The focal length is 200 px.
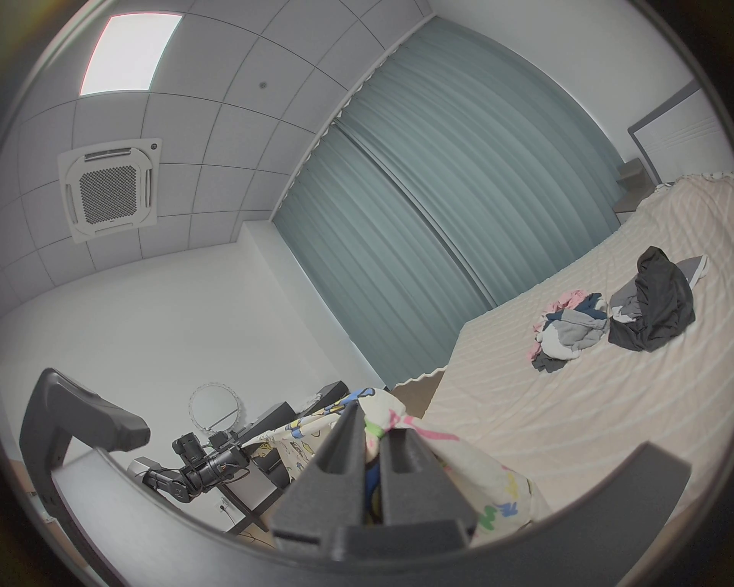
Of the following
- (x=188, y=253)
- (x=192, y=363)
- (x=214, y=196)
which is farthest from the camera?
(x=188, y=253)

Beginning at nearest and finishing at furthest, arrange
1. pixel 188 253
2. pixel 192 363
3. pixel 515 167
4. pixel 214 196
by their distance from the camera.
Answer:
pixel 515 167 < pixel 192 363 < pixel 214 196 < pixel 188 253

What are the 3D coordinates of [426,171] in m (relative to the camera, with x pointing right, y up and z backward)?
(0.516, 1.067, -1.508)

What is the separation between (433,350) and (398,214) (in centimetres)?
142.5

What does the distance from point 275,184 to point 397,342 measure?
8.073 feet

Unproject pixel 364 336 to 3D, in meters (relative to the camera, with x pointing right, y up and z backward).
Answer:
(-0.024, -0.521, -2.396)

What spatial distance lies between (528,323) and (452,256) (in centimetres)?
89.9

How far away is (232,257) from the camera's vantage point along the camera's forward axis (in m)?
2.411

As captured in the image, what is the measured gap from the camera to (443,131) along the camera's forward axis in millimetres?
1320

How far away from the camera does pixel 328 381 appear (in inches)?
88.76

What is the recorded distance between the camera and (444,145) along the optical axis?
136.2 cm

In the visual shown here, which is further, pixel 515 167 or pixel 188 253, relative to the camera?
pixel 188 253

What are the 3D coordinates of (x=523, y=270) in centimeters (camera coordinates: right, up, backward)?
(127.4, 19.2, -134.9)

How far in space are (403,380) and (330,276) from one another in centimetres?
156.1

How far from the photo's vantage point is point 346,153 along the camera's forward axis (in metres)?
1.822

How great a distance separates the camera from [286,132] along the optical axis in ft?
5.290

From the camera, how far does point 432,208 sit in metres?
1.583

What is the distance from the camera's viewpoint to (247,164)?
5.439 feet

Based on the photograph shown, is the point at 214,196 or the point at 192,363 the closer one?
the point at 192,363

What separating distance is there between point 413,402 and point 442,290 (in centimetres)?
114.2

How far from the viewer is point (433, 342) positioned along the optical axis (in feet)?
6.503

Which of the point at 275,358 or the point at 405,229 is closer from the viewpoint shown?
the point at 405,229

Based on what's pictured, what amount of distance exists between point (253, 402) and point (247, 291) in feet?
4.450
